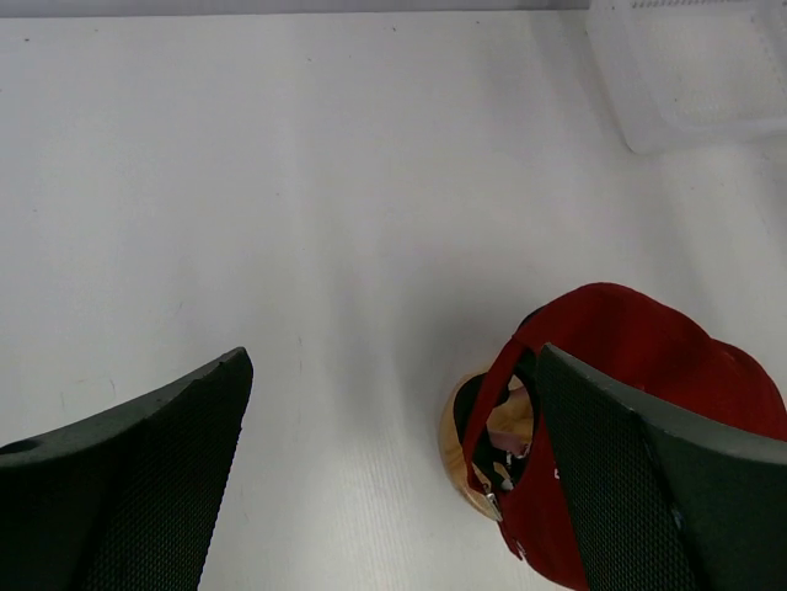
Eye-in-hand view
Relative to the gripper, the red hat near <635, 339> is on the right.
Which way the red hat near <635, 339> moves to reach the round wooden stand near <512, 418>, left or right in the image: left.
